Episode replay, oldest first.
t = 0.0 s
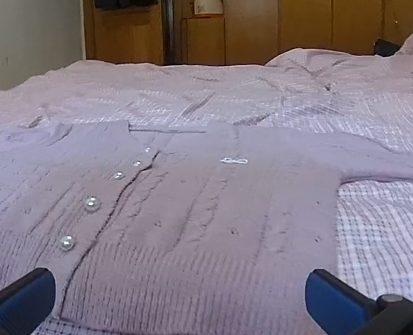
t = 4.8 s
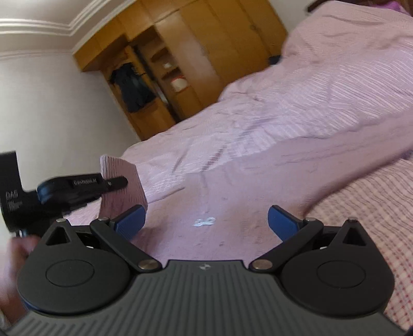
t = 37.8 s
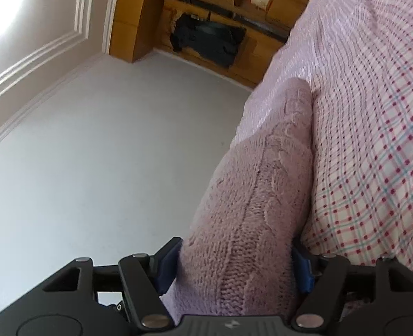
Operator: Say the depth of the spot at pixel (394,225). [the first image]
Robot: approx. 34.2 cm
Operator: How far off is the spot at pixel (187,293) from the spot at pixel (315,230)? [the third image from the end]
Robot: approx. 12.6 cm
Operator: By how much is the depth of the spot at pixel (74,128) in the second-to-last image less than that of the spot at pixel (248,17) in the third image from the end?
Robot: 68.3 cm
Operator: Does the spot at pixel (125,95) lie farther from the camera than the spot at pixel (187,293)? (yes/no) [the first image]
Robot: yes
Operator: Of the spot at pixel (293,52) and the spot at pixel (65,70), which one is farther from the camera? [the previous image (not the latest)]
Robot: the spot at pixel (65,70)
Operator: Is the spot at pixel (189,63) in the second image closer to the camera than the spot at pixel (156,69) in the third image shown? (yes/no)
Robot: yes
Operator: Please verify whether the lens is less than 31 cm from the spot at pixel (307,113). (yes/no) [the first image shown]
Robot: no
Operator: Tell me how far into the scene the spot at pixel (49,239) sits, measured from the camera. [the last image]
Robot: approx. 188.2 cm
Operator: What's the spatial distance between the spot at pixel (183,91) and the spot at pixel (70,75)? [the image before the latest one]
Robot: approx. 217.2 cm
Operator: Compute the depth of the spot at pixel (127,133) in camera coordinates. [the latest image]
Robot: approx. 292.6 cm
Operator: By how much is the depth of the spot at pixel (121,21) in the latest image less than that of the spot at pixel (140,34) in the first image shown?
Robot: 66.5 cm
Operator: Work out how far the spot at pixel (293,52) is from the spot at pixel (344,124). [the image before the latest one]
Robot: approx. 111.6 cm
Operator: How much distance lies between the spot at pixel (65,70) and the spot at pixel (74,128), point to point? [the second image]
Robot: approx. 128.0 cm
